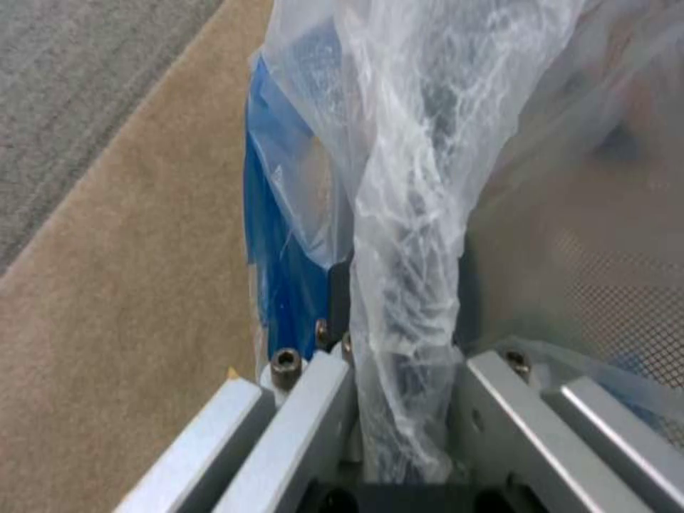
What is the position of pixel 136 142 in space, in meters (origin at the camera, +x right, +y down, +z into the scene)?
(-0.245, -0.107, 0.417)

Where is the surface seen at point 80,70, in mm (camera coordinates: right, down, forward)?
(-335, -185, 444)

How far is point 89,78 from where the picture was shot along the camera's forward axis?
17.43 inches

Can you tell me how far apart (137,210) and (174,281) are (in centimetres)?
8.2

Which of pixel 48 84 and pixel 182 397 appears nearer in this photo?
pixel 182 397

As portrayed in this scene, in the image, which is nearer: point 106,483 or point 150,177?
point 106,483

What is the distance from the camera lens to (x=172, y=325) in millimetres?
362

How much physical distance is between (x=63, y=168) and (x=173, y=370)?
23.4cm

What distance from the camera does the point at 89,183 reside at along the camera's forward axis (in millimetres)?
398

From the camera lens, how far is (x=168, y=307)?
367 mm

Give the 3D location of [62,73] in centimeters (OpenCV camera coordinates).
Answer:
(-35.6, -18.0, 44.1)

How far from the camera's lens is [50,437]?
0.325 meters

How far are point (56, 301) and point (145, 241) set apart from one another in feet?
0.318

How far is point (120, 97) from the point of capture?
17.27 inches

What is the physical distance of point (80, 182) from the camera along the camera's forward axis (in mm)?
397

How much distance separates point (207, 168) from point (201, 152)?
0.065 ft

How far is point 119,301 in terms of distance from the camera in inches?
14.36

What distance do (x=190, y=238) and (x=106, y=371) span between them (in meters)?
0.130

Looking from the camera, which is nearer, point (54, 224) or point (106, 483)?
point (106, 483)

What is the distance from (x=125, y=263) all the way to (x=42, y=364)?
0.340ft

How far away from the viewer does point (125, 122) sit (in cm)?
42.4
